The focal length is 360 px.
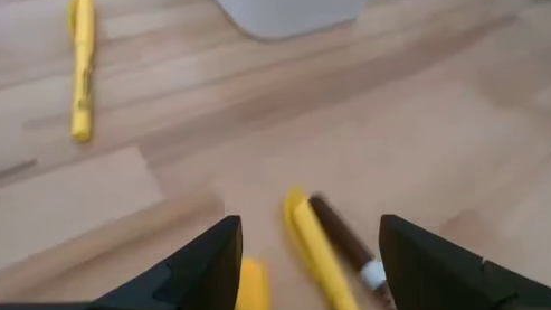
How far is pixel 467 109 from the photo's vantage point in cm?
28.5

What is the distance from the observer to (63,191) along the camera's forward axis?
7.44 inches

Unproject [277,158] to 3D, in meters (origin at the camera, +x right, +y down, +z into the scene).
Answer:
(0.001, 0.002, 0.226)

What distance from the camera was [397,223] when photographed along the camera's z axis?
3.77 inches

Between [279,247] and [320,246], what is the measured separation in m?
0.022

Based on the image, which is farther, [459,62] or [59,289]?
[459,62]

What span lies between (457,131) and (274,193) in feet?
0.504

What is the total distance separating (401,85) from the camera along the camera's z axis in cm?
28.7

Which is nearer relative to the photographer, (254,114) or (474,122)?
(254,114)

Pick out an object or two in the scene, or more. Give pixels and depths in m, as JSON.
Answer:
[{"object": "yellow marker", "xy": [320, 268], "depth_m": 0.181}]

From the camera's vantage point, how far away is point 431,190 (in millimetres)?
231

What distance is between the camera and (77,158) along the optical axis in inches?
7.95

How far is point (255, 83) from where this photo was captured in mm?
261

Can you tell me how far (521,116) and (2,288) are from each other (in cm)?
35.9

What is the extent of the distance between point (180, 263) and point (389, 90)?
246mm

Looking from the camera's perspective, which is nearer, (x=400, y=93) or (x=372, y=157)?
(x=372, y=157)

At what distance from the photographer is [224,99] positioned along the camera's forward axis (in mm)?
246

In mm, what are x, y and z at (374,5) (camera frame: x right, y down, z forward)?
(95, -143, 350)
